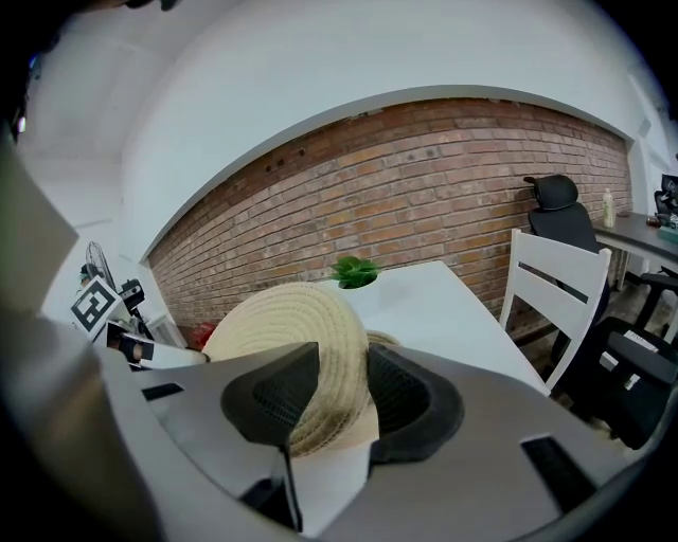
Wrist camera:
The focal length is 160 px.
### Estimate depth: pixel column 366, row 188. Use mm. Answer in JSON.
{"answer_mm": 640}

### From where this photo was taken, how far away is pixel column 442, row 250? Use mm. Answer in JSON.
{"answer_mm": 641}

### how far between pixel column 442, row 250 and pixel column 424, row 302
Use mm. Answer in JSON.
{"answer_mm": 374}

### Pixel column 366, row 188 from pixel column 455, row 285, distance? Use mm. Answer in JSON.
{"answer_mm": 504}

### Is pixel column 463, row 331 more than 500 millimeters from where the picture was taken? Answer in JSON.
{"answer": false}

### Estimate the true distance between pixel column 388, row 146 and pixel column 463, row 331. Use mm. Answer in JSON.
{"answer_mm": 703}

